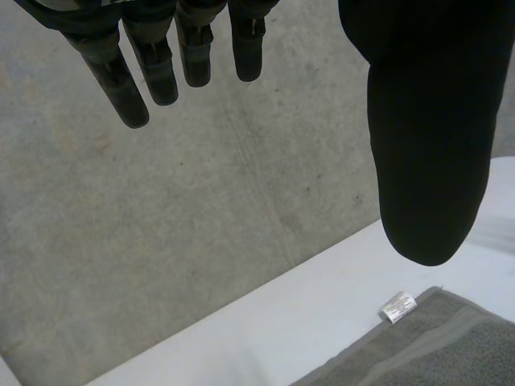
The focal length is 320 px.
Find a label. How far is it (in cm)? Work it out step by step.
Location: (398, 305)
Endpoints: (390, 298), (404, 315)
Size in the image = sqrt((404 - 390)^2 + (315 - 298)^2) = 22 px
Actual size: about 3.2 cm
Distance from the camera = focal length * actual size / size in the image = 320 * 3.2 / 22 = 46.5 cm
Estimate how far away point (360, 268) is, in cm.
61.2
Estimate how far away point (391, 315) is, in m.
0.444
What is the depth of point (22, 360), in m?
0.577
